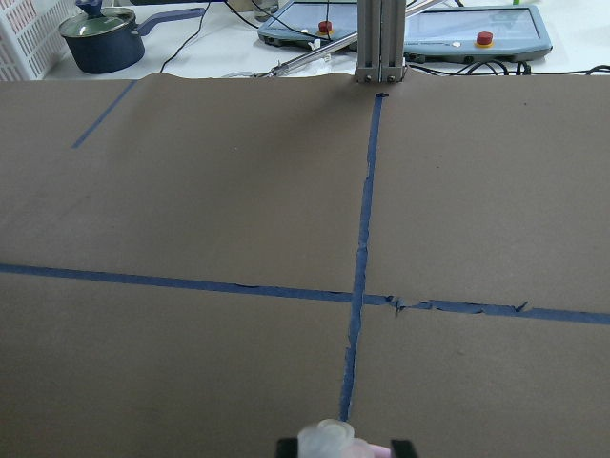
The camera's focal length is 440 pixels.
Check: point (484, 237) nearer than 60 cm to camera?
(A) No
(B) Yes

B

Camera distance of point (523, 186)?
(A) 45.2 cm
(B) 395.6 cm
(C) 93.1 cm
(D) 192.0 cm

A

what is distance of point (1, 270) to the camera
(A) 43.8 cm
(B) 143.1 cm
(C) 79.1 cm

A

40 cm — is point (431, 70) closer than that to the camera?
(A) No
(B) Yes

A

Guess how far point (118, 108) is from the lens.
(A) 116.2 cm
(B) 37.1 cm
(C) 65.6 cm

C

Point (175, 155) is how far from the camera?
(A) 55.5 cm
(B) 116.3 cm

A

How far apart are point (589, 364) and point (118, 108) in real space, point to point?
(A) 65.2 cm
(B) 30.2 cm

A

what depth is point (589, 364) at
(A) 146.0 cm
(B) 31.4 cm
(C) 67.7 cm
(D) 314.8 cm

B

